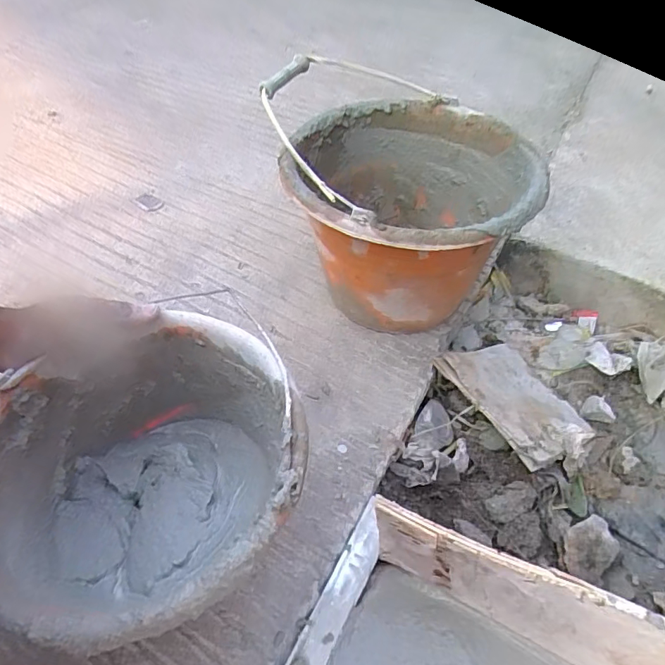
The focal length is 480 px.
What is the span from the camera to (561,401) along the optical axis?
2.014ft

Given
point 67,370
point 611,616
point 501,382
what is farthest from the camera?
point 501,382

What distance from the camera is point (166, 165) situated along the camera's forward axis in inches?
33.92

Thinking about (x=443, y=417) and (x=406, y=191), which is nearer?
(x=443, y=417)

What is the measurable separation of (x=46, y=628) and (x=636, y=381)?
72.1cm

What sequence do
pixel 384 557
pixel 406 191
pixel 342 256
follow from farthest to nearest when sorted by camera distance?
pixel 406 191, pixel 342 256, pixel 384 557

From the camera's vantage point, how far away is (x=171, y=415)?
19.23 inches

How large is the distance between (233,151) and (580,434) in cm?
75.4

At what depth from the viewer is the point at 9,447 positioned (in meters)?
0.362

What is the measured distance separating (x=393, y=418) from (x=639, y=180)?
67.5cm

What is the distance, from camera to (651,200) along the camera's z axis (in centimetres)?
79.2

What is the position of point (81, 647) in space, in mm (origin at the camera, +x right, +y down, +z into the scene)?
(-141, 177, 268)

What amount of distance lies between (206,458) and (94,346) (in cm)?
14.2

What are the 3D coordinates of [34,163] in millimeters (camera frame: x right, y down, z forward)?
(-543, -308, 868)

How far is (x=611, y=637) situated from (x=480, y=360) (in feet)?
1.119

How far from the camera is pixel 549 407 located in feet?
1.925

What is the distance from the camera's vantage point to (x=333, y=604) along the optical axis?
40.7 cm

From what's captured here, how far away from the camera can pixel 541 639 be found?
0.367 m

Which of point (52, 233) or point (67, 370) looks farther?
point (52, 233)

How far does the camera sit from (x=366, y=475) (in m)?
0.488

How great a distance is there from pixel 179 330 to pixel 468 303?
39.7 centimetres

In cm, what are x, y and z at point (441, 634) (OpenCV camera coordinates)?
(8.8, 24.5, 38.6)

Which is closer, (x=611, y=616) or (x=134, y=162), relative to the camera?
(x=611, y=616)
